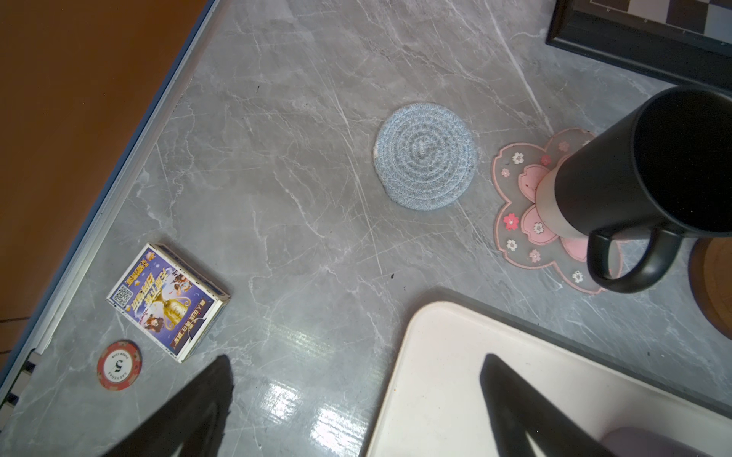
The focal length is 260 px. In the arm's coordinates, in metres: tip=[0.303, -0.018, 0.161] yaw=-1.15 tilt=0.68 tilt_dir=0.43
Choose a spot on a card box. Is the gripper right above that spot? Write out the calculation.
Card box: pixel (168, 296)
Going straight down, the gripper lands at: (355, 318)
Gap right in the picture ≈ -0.167 m
Gap up in the picture ≈ 0.020 m
Picture right, in the arm's axes = (cos(yaw), sin(yaw)) = (cos(-1.15), sin(-1.15)) = (0.408, -0.913)
Picture up, in the arm's axes = (-sin(yaw), cos(yaw)) = (0.913, 0.408)
Move = gap right × picture right + gap up × picture up = -0.167 × (0.408, -0.913) + 0.020 × (0.913, 0.408) = (-0.050, 0.161) m
New position = tip + move = (0.303, -0.018) + (-0.050, 0.161) = (0.253, 0.143) m
Length of the move = √((-0.050)² + 0.161²) = 0.169 m
Lined up (within 0.02 m)? 0.169 ≥ 0.02, so no
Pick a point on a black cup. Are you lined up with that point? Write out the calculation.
Black cup: pixel (653, 166)
Going straight down, the gripper lands at: (355, 318)
Gap right in the picture ≈ 0.241 m
Gap up in the picture ≈ 0.116 m
Picture right, in the arm's axes = (cos(yaw), sin(yaw)) = (cos(-1.15), sin(-1.15)) = (0.408, -0.913)
Picture up, in the arm's axes = (-sin(yaw), cos(yaw)) = (0.913, 0.408)
Move = gap right × picture right + gap up × picture up = 0.241 × (0.408, -0.913) + 0.116 × (0.913, 0.408) = (0.204, -0.173) m
New position = tip + move = (0.303, -0.018) + (0.204, -0.173) = (0.507, -0.191) m
Length of the move = √(0.204² + (-0.173)²) = 0.267 m
Lined up (within 0.02 m)? 0.267 ≥ 0.02, so no
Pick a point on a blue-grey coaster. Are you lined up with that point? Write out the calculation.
Blue-grey coaster: pixel (425, 156)
Going straight down, the gripper lands at: (355, 318)
Gap right in the picture ≈ 0.072 m
Gap up in the picture ≈ 0.149 m
Picture right, in the arm's axes = (cos(yaw), sin(yaw)) = (cos(-1.15), sin(-1.15)) = (0.408, -0.913)
Picture up, in the arm's axes = (-sin(yaw), cos(yaw)) = (0.913, 0.408)
Move = gap right × picture right + gap up × picture up = 0.072 × (0.408, -0.913) + 0.149 × (0.913, 0.408) = (0.165, -0.005) m
New position = tip + move = (0.303, -0.018) + (0.165, -0.005) = (0.468, -0.023) m
Length of the move = √(0.165² + (-0.005)²) = 0.165 m
Lined up (within 0.02 m)? 0.165 ≥ 0.02, so no
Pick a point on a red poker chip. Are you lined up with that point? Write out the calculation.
Red poker chip: pixel (118, 366)
Going straight down, the gripper lands at: (355, 318)
Gap right in the picture ≈ -0.218 m
Gap up in the picture ≈ -0.038 m
Picture right, in the arm's axes = (cos(yaw), sin(yaw)) = (cos(-1.15), sin(-1.15)) = (0.408, -0.913)
Picture up, in the arm's axes = (-sin(yaw), cos(yaw)) = (0.913, 0.408)
Move = gap right × picture right + gap up × picture up = -0.218 × (0.408, -0.913) + (-0.038) × (0.913, 0.408) = (-0.124, 0.184) m
New position = tip + move = (0.303, -0.018) + (-0.124, 0.184) = (0.179, 0.166) m
Length of the move = √((-0.124)² + 0.184²) = 0.222 m
Lined up (within 0.02 m)? 0.222 ≥ 0.02, so no
